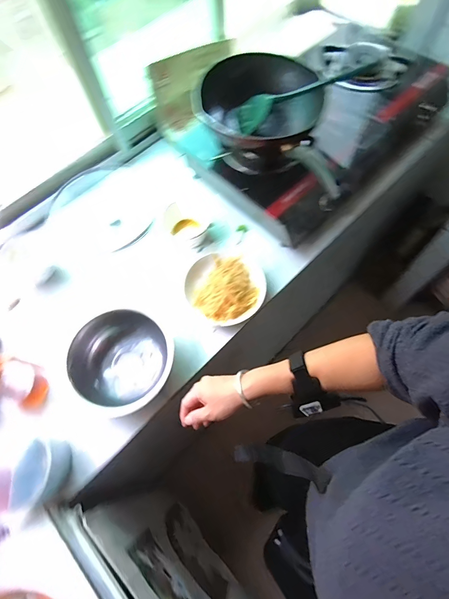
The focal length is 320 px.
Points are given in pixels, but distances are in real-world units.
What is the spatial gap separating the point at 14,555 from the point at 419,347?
663mm

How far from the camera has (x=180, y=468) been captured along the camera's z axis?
1039 mm

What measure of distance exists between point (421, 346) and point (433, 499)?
5.56 inches

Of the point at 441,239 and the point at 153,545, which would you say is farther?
the point at 441,239

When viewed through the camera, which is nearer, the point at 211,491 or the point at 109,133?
the point at 109,133

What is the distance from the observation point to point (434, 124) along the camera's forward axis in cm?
87.2

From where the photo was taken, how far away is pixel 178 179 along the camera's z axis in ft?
2.849

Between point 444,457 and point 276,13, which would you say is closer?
point 444,457

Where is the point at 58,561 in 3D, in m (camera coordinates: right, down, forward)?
(-0.256, 0.404, 0.494)

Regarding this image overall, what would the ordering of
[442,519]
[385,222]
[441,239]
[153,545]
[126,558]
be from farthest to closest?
1. [385,222]
2. [441,239]
3. [153,545]
4. [126,558]
5. [442,519]

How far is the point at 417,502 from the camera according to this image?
0.643ft

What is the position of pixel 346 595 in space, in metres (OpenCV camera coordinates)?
(0.079, 0.191, 0.207)

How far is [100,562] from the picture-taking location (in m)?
0.521

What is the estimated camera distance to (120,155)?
860mm

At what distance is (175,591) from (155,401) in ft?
1.185

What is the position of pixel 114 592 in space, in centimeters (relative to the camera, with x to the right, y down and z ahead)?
(-17.2, 45.8, 50.0)

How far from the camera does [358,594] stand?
20.2 centimetres

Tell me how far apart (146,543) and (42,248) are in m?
0.712

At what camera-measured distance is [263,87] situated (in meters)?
0.737

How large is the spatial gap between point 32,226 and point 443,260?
49.14 inches

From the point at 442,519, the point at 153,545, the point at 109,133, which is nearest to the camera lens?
the point at 442,519

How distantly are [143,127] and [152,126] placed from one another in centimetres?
2.9

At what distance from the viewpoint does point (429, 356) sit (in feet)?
0.915
